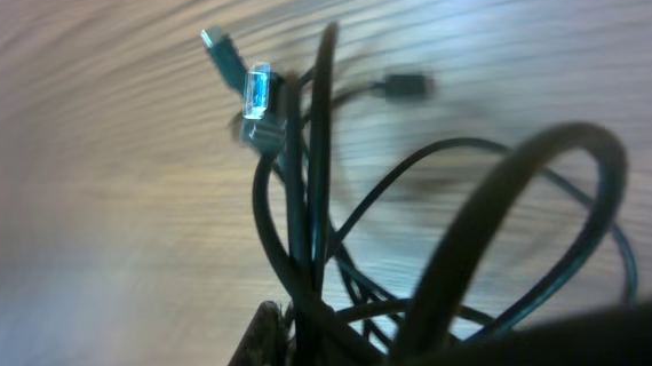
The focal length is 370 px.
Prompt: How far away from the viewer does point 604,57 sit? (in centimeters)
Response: 19

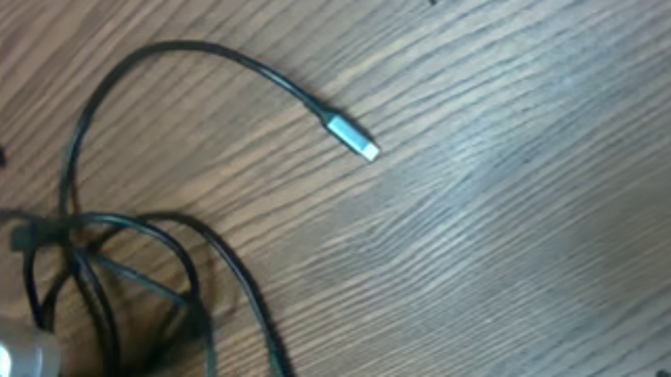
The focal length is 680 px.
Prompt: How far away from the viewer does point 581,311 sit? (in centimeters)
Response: 31

